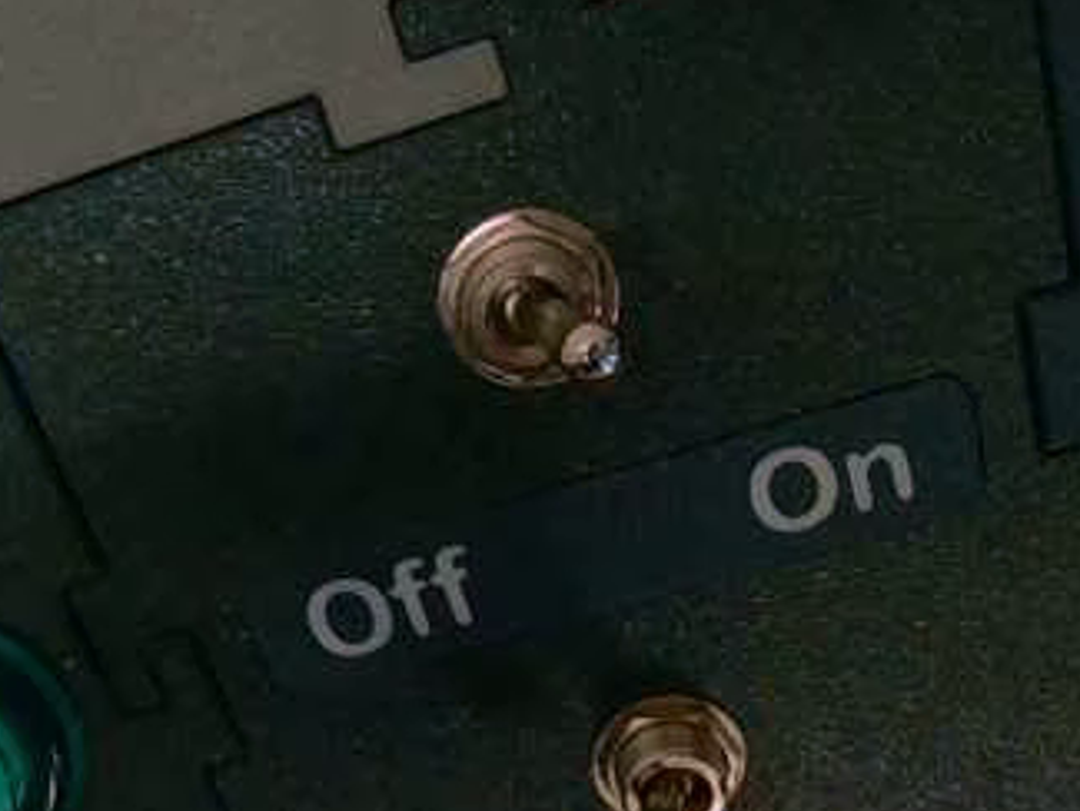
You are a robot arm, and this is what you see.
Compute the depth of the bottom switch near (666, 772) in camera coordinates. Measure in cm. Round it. The bottom switch near (666, 772) sits 15 cm from the camera.
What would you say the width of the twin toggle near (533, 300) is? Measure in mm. The real width of the twin toggle near (533, 300) is roughly 17 mm.
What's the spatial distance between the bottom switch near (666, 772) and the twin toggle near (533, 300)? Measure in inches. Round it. The distance separating the bottom switch near (666, 772) and the twin toggle near (533, 300) is roughly 2 in.
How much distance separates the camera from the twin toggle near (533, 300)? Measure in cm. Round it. The camera is separated from the twin toggle near (533, 300) by 13 cm.
